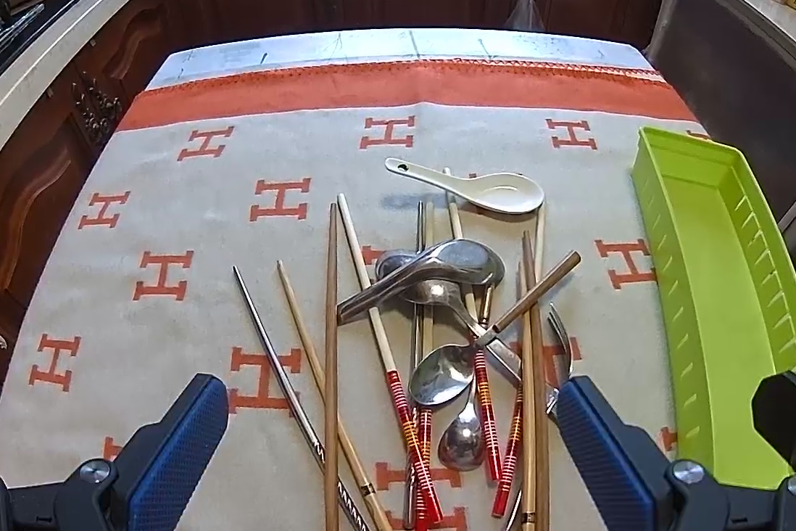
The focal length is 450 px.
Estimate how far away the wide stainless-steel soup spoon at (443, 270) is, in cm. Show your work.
Real size ≈ 9.4 cm
Edges: (361, 291), (499, 257)
Size in pixels = √((499 − 361)² + (291 − 257)²) = 142 px
Distance = focal length × real size ÷ size in pixels = 450 × 9.4 ÷ 142 = 29.8 cm
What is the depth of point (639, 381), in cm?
24.6
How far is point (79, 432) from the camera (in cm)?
22.4
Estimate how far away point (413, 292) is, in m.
0.275
